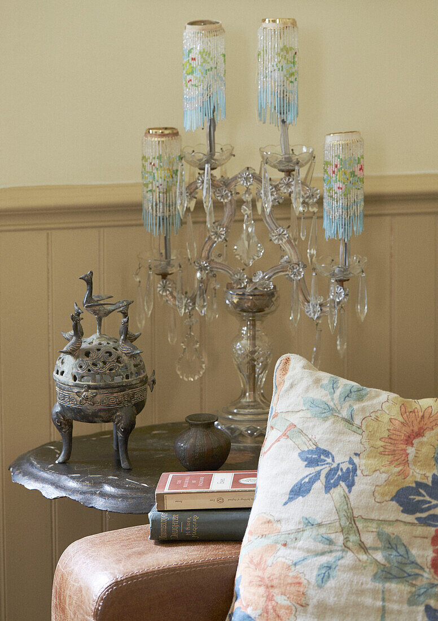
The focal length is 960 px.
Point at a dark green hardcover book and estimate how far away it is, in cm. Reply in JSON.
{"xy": [198, 525], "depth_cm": 125.6}
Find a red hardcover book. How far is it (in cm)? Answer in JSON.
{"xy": [206, 490], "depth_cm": 128.1}
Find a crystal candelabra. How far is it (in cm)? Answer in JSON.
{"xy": [267, 196], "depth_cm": 154.2}
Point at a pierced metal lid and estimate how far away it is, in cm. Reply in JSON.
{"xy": [99, 365], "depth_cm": 143.6}
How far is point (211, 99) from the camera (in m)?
1.53
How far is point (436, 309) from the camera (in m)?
1.84
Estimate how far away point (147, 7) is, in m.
1.73
